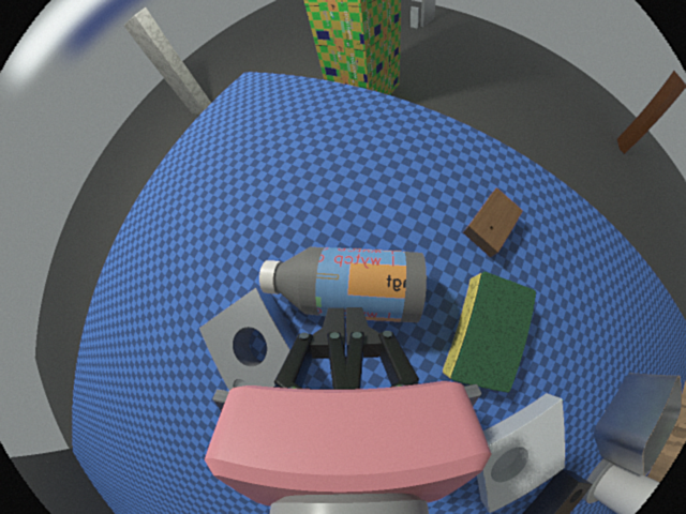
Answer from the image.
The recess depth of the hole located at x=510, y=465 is 0.021 m.
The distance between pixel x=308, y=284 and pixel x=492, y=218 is 0.190 m.
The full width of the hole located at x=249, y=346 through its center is 0.037 m.
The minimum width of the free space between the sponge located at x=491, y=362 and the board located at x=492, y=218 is 0.027 m.
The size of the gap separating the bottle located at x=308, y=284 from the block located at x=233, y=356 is 0.004 m.
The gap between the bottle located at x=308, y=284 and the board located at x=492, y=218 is 0.063 m.
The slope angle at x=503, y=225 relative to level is 0 degrees.
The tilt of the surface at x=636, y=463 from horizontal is 90 degrees.
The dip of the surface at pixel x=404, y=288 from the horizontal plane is 11 degrees.
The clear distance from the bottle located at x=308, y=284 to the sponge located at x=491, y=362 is 0.044 m.
